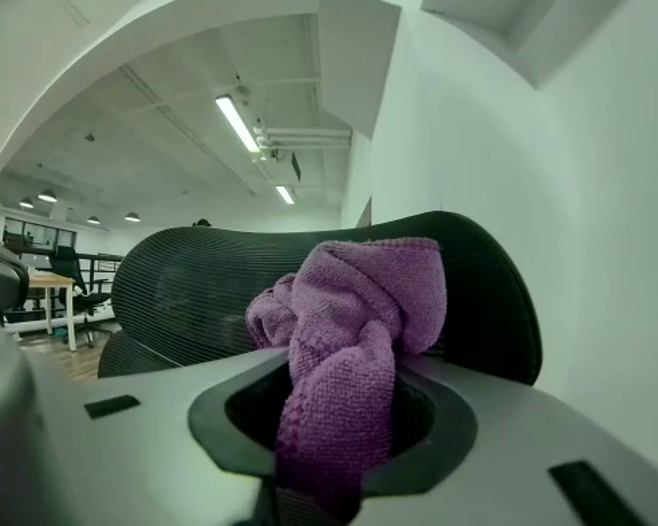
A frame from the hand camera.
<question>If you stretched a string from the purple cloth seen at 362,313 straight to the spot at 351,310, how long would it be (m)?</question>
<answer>0.005 m</answer>
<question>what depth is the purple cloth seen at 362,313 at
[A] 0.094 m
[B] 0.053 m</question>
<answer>A</answer>
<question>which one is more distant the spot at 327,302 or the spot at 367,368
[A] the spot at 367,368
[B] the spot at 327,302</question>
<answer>B</answer>
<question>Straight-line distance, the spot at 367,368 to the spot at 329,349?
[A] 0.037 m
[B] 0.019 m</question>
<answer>B</answer>
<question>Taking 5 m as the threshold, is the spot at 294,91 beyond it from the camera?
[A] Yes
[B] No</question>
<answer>B</answer>
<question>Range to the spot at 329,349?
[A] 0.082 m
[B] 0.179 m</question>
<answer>A</answer>
